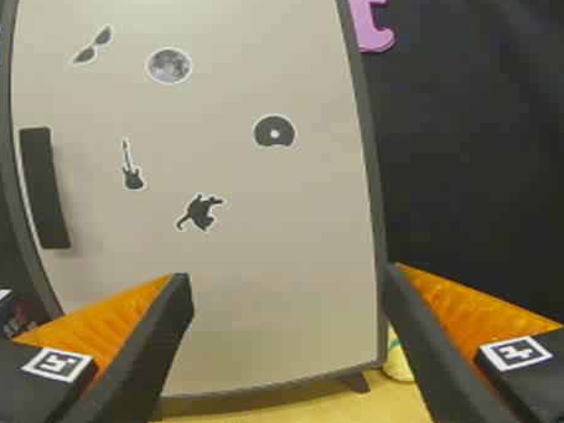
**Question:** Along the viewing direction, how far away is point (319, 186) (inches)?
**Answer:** 17 inches.

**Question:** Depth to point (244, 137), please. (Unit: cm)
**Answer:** 41 centimetres.

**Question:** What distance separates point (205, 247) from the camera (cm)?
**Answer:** 43 centimetres.

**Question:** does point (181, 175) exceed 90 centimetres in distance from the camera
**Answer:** Nope.

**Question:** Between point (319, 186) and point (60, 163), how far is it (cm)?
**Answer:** 28 centimetres.

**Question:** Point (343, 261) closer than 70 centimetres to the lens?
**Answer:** Yep.

